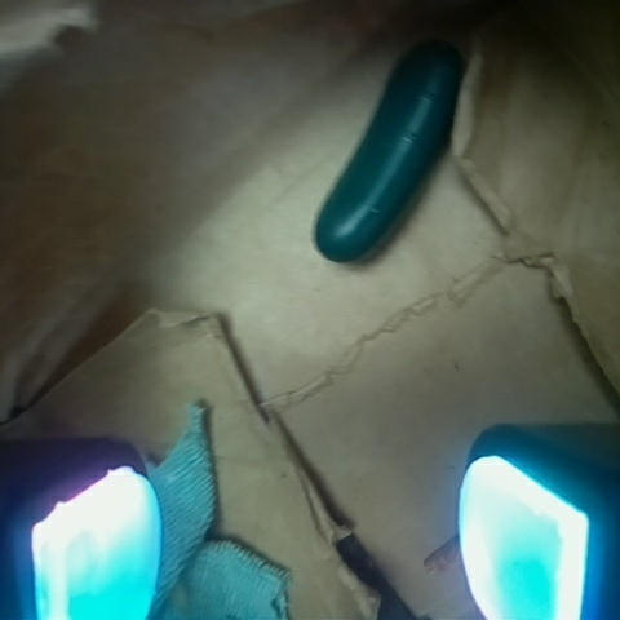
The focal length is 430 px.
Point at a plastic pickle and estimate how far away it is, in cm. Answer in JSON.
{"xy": [392, 151], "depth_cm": 12.5}
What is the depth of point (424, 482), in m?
0.14
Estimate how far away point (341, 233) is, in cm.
13.0
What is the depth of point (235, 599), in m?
0.16
